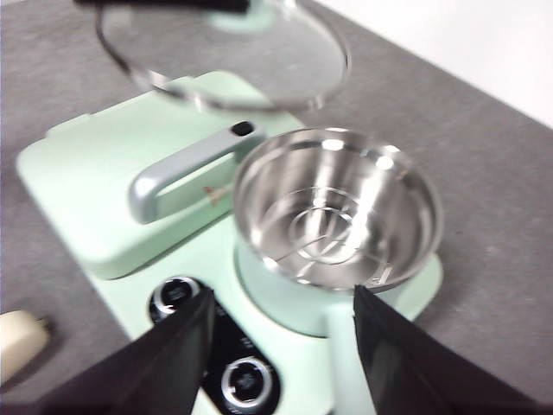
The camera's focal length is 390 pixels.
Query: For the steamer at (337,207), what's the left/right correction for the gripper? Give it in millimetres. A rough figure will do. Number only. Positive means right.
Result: 49
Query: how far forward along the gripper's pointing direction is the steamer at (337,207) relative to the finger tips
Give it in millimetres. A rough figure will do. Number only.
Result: 227
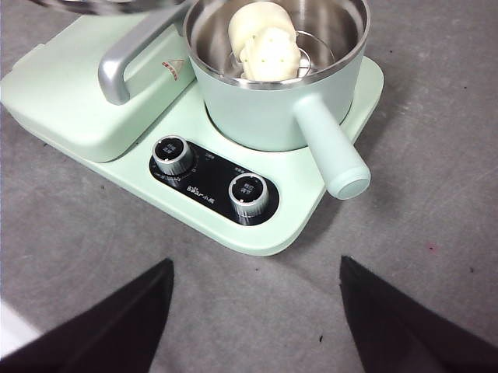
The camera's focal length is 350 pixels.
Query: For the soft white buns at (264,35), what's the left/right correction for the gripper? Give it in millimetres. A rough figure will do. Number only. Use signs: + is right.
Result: 8
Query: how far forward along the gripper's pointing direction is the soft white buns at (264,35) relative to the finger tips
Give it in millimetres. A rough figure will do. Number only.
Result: 226
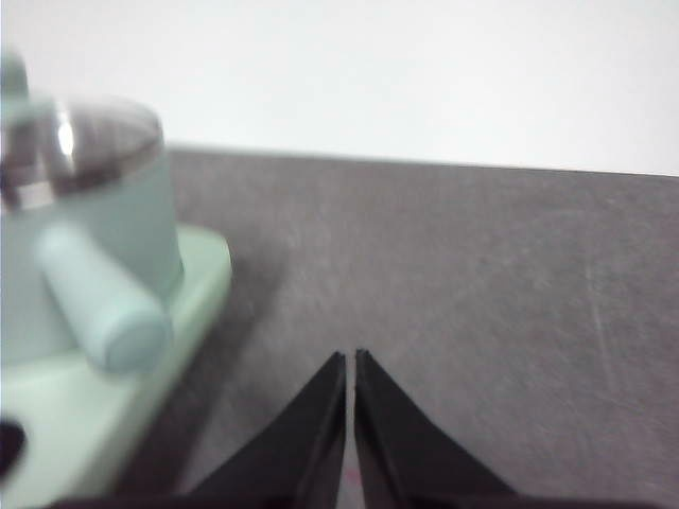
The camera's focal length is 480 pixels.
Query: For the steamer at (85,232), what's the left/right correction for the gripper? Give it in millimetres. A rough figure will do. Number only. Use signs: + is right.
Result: -125
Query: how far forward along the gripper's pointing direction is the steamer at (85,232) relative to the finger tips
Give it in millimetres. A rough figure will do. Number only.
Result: 113
